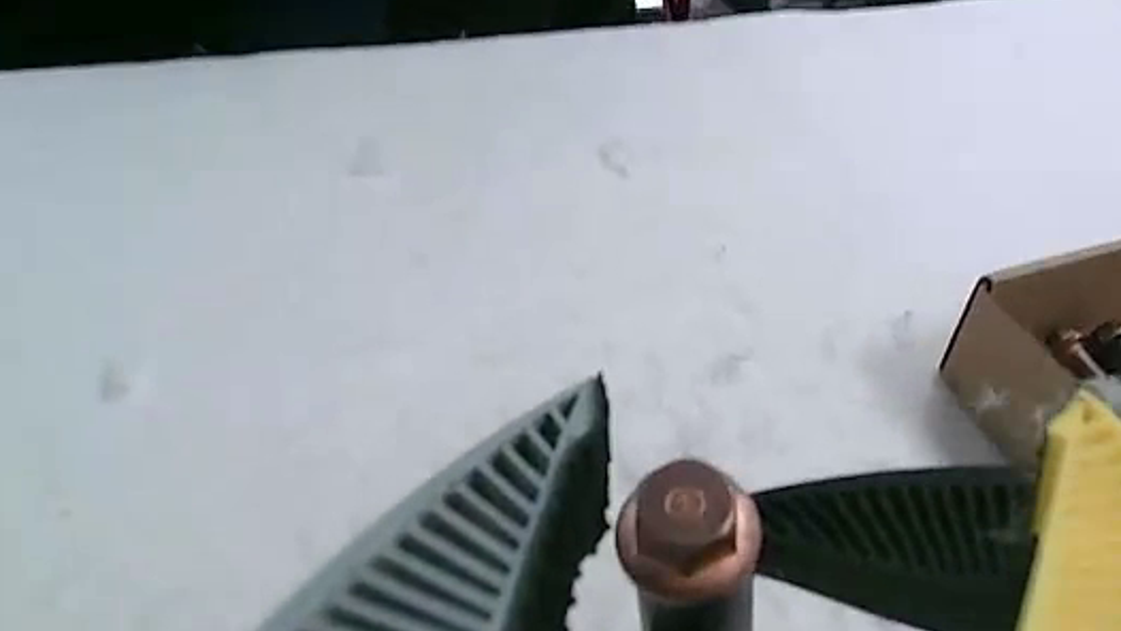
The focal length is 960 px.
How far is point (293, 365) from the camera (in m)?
0.34
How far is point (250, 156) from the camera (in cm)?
42.8
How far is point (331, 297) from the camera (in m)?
0.37
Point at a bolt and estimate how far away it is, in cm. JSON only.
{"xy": [685, 502], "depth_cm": 13.8}
